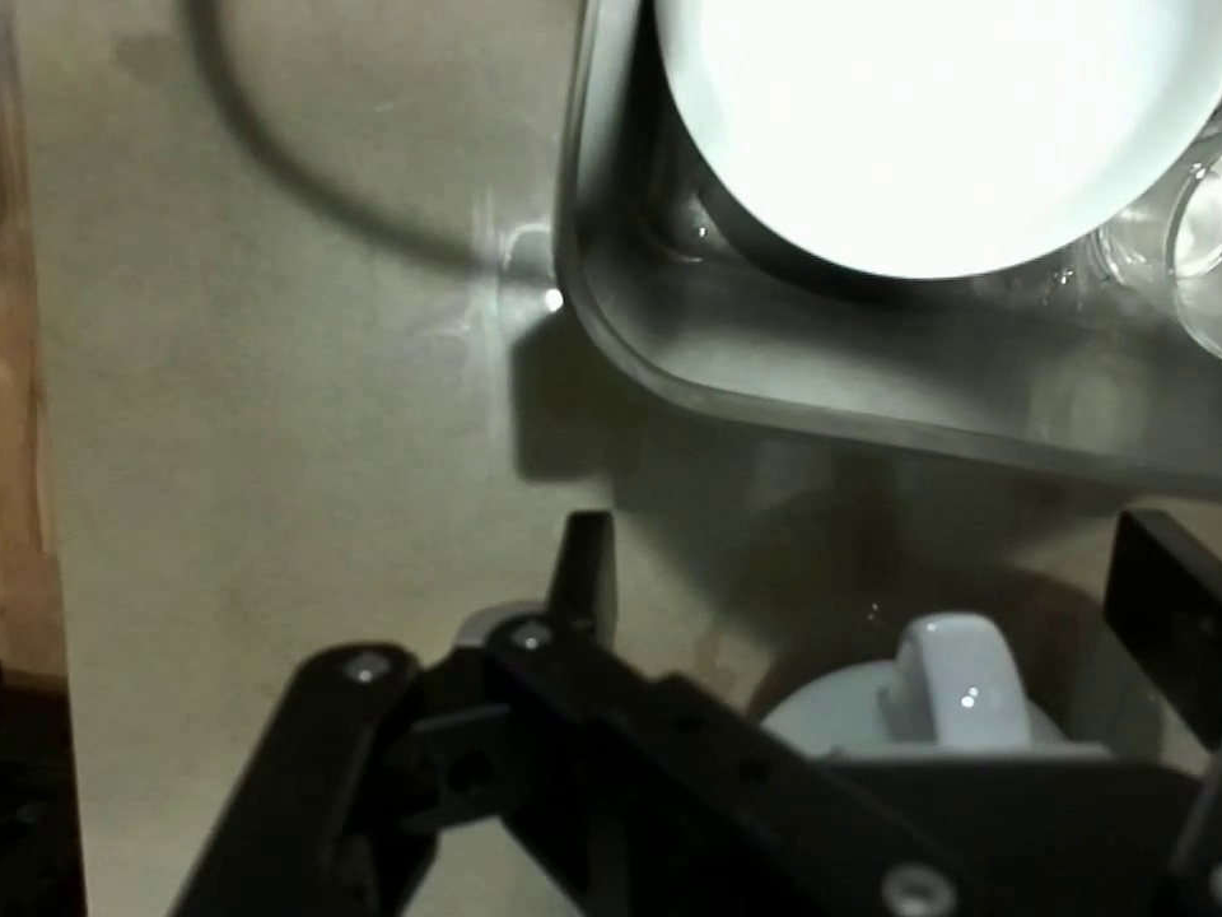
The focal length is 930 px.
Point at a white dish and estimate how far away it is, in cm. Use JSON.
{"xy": [928, 131], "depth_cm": 26.8}
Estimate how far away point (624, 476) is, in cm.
18.6
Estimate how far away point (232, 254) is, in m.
0.171
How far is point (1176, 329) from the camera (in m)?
0.337
